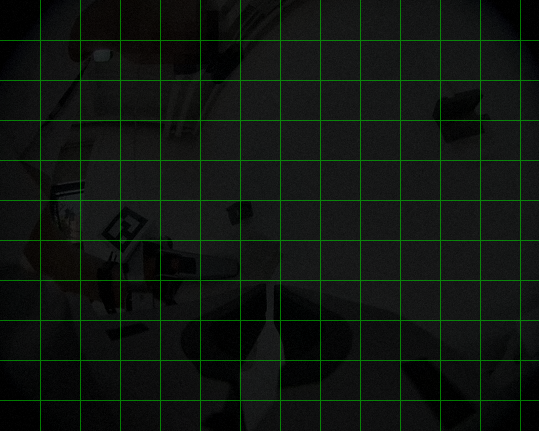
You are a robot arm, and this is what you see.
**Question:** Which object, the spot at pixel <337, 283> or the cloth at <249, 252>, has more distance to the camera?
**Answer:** spot at pixel <337, 283>

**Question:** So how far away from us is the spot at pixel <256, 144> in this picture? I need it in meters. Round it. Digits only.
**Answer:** 0.84

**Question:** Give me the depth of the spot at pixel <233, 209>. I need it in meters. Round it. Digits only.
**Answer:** 0.91

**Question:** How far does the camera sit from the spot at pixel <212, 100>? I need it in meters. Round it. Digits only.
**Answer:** 1.38

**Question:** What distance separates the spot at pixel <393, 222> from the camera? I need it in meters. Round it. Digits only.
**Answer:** 0.36

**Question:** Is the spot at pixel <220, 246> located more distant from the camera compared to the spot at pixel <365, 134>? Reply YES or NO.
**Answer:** NO.

